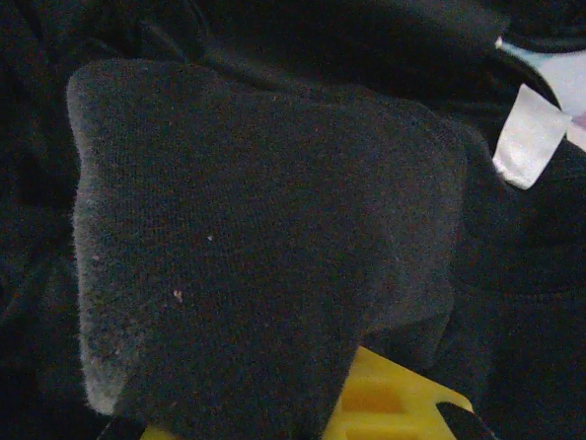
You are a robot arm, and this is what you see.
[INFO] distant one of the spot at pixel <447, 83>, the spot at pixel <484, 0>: the spot at pixel <447, 83>
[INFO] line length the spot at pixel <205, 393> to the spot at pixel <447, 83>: 31 cm
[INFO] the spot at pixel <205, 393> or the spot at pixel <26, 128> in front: the spot at pixel <205, 393>
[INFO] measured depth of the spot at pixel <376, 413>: 6 cm
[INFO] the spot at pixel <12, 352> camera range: 23 cm
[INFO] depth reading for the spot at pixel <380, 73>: 31 cm
